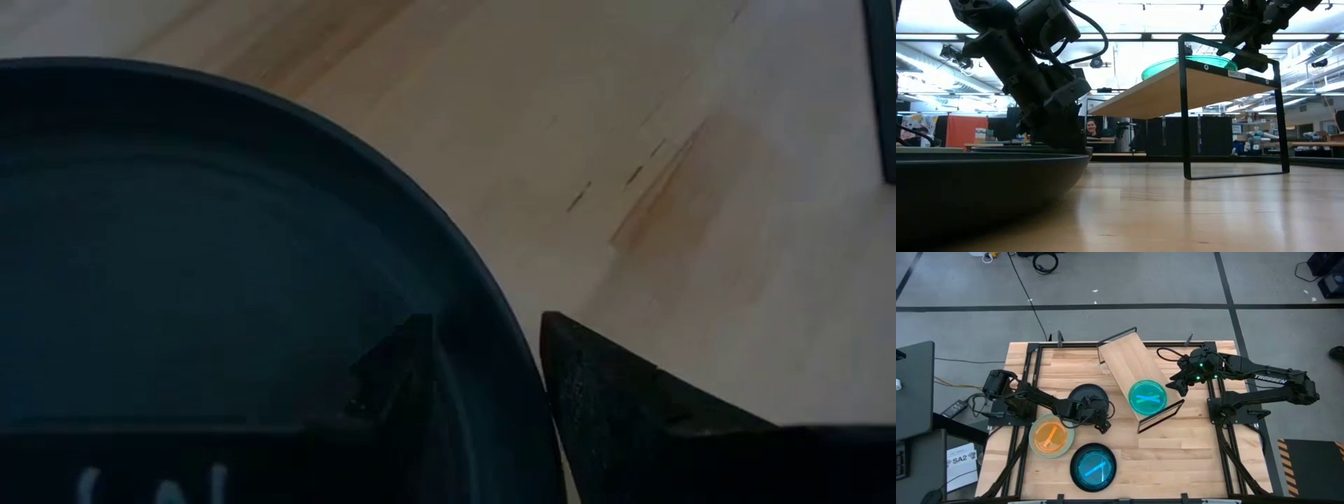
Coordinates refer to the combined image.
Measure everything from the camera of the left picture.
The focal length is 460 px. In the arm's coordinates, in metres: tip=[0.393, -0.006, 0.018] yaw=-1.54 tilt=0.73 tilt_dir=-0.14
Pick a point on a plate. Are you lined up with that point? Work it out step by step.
Plate: pixel (210, 279)
Where the gripper would land if it went straight down: (486, 342)
Offset right in the picture: about -0.074 m
Offset up in the picture: about 0.016 m
Picture right, in the arm's axes = (cos(yaw), sin(yaw)) = (cos(-1.54), sin(-1.54)) = (0.031, -1.000)
Picture up, in the arm's axes = (-sin(yaw), cos(yaw)) = (1.000, 0.031)
Move = offset right * picture right + offset up * picture up = -0.074 * (0.031, -1.000) + 0.016 * (1.000, 0.031) = (0.014, 0.074) m
New position = tip + move = (0.393, -0.006) + (0.014, 0.074) = (0.407, 0.068) m
Distance to move = sqrt(0.014^2 + 0.074^2) = 0.075 m
Lined up (within 0.02 m)? 0.075 >= 0.02, so no
